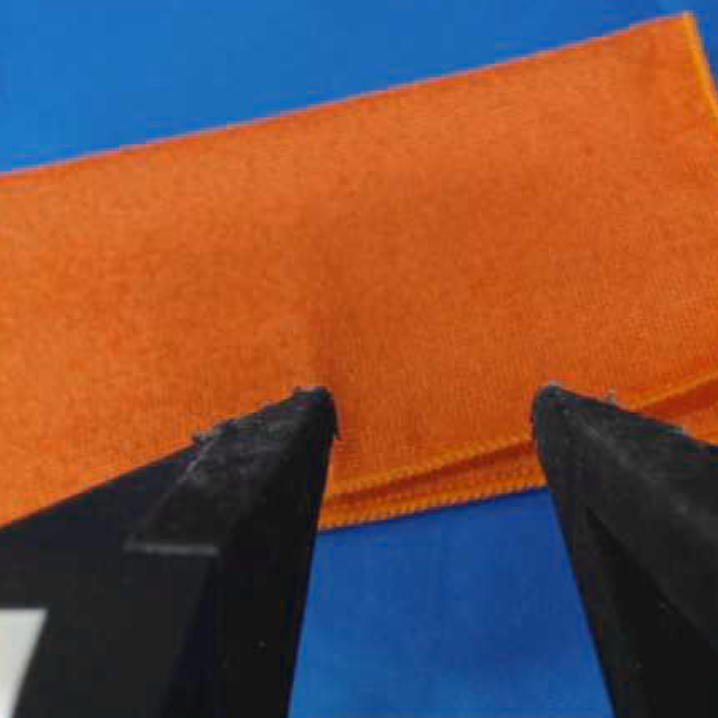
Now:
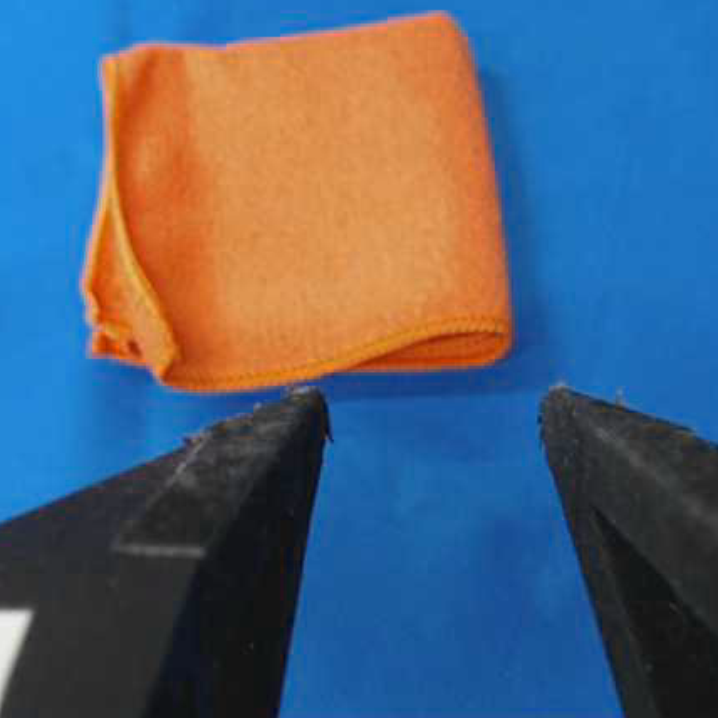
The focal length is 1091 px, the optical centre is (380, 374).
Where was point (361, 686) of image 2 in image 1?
out of view
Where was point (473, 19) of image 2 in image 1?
[289, 65]
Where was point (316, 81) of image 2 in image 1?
[112, 179]
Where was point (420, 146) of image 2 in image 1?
[238, 246]
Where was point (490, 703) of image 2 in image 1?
out of view
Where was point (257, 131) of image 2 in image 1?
[53, 251]
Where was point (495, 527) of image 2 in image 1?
[372, 710]
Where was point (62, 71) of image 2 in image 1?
out of view
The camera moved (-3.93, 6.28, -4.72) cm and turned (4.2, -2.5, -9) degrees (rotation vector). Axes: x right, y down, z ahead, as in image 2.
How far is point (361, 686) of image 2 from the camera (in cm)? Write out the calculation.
Match in image 1: out of view, so can't triangulate
Depth by eye: about 30.2 cm
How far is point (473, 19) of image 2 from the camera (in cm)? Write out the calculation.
Match in image 1: (289, 65)
Lens distortion: small
Corrected for the turn = (289, 65) rotated by (-4.2, 2.5, 9) degrees = (380, 143)
Shift in y = 143 - 19 = 124 px
Pixels from centre = 143 - 374 = -231 px
Depth = (focal length * move down - pixels from centre * move ahead) / shift = (1091 * 6.28 - (-231) * (-4.72)) / 124 = (6851.48 - 1090.32) / 124 = 5761.16 / 124 = 46.5 cm
